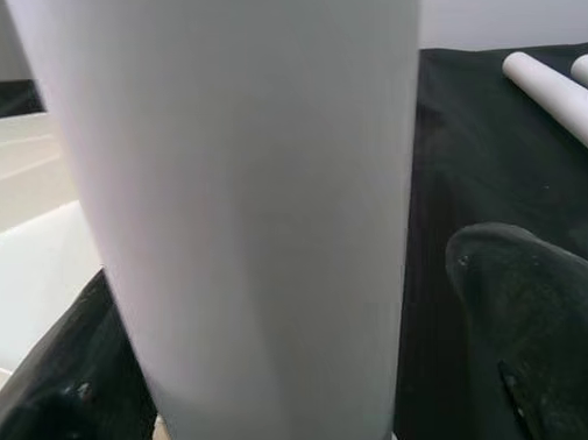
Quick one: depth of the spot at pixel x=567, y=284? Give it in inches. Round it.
~3 in.

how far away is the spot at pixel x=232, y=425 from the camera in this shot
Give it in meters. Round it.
~0.06 m.

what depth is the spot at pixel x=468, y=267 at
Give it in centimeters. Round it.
~9 cm.

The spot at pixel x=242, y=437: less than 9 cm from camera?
Yes.

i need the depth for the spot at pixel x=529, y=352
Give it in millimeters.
~71 mm.

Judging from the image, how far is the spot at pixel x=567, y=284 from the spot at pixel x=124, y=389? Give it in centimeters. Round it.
~6 cm.

